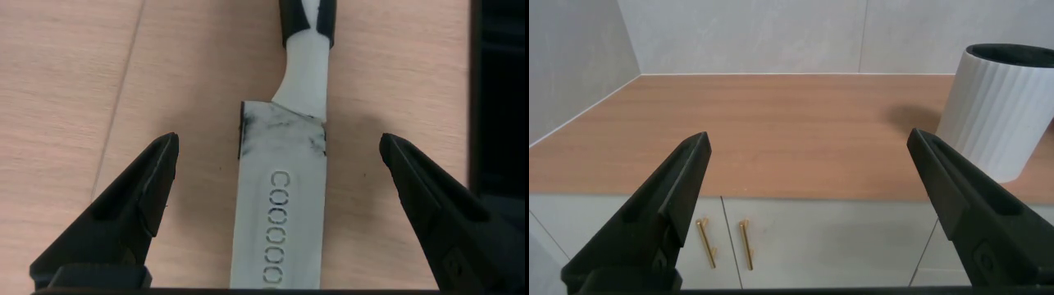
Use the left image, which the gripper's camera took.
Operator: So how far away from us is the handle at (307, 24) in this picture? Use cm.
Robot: 14.7
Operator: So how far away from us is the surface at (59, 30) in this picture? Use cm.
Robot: 17.4
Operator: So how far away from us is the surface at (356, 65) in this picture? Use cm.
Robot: 16.8
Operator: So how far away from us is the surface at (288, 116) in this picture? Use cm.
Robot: 13.8
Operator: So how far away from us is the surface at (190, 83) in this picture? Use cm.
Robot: 16.6
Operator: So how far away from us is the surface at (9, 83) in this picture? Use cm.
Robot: 16.6
